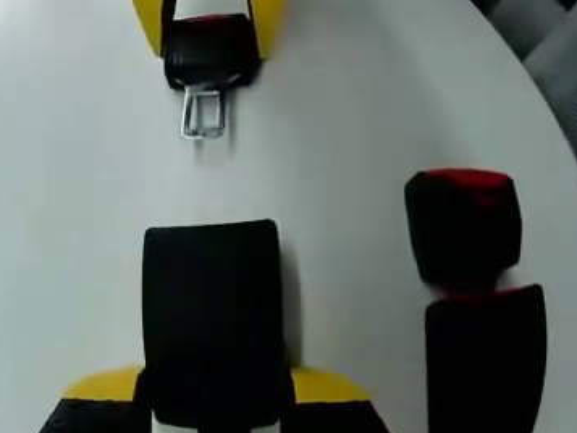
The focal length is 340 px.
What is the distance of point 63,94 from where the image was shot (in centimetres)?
18.1

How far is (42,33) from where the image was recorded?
0.692ft

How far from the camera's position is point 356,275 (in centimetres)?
14.7

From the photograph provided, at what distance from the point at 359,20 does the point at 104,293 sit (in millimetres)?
234

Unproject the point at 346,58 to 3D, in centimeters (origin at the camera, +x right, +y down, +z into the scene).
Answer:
(4.0, -9.5, 19.4)

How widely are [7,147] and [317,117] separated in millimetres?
199

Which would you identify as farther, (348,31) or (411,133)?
(348,31)

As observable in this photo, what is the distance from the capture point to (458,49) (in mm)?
206

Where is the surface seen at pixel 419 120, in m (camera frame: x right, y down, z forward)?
(0.076, -0.052, 0.179)

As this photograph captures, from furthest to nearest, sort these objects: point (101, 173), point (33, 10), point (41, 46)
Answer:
point (33, 10)
point (41, 46)
point (101, 173)

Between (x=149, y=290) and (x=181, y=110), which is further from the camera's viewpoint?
(x=181, y=110)

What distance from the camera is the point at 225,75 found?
167 millimetres

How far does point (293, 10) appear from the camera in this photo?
0.697ft

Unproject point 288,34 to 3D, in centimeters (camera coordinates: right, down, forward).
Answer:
(0.5, -11.8, 20.2)

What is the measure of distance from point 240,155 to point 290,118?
34 mm

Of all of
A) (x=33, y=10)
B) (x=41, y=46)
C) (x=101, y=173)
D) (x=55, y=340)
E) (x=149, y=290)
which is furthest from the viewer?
(x=33, y=10)

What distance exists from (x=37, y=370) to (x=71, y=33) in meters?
0.252

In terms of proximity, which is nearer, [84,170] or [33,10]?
[84,170]

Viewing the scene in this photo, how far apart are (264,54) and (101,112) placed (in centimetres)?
10.4

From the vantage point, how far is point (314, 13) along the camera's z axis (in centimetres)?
21.2

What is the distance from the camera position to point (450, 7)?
22.8 cm

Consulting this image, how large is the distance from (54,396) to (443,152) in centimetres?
23.2

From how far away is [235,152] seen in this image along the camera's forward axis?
16.7 cm
